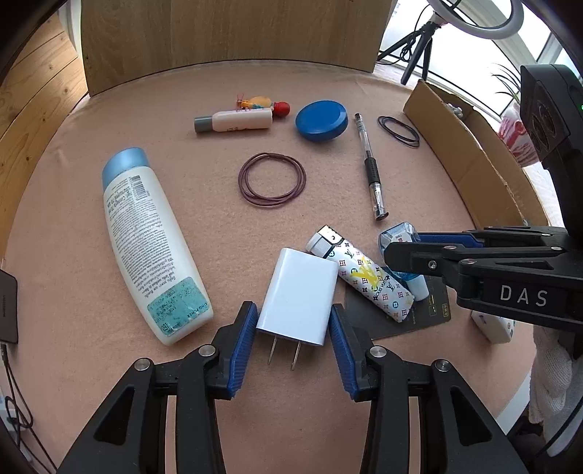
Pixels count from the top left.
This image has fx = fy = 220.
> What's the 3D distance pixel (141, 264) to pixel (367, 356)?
Approx. 11.9 centimeters
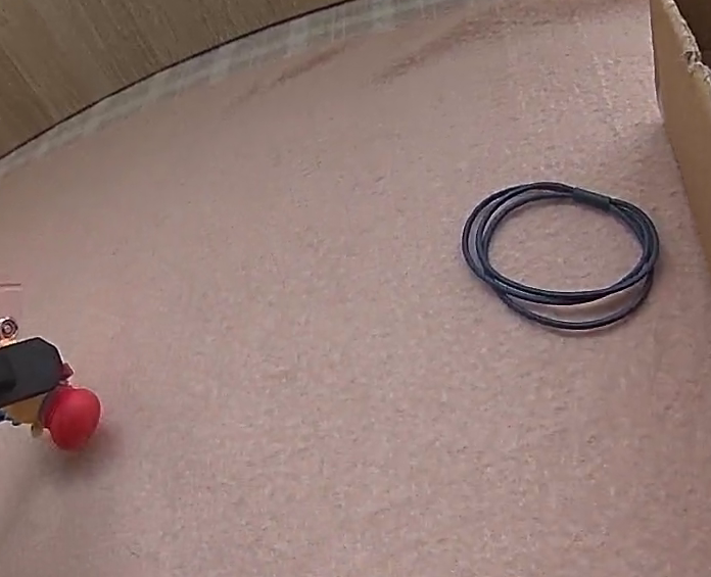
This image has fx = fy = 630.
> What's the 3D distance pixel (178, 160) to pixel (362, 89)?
Approx. 9.4 centimeters
